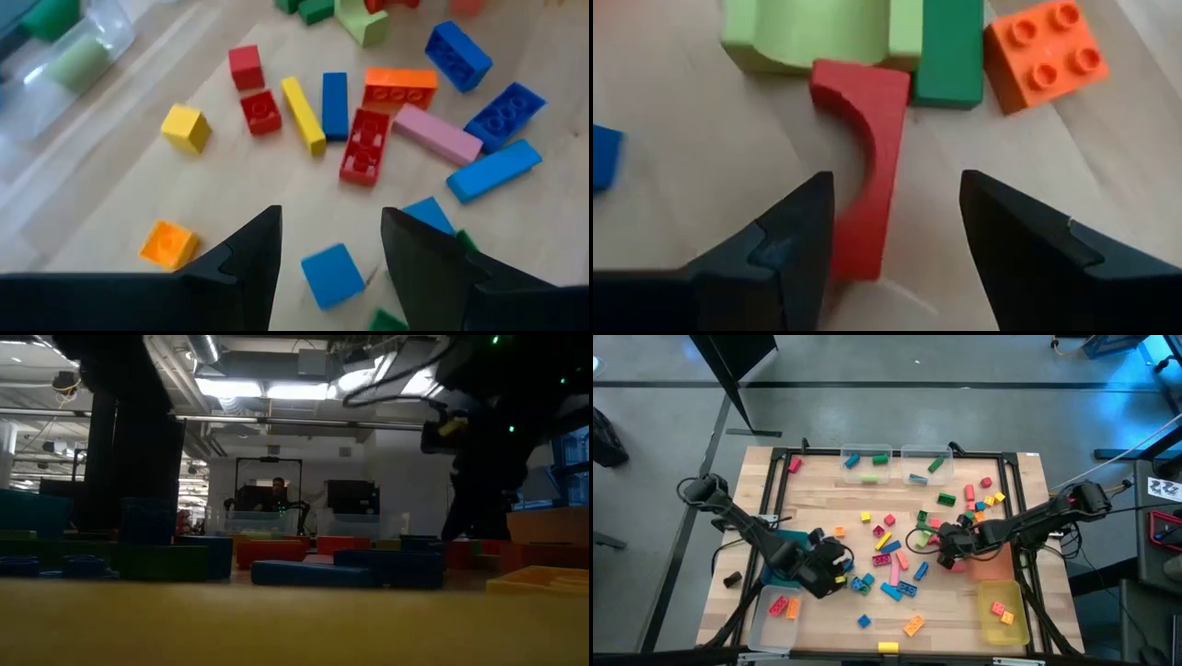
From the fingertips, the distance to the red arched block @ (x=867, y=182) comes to 1.2 cm.
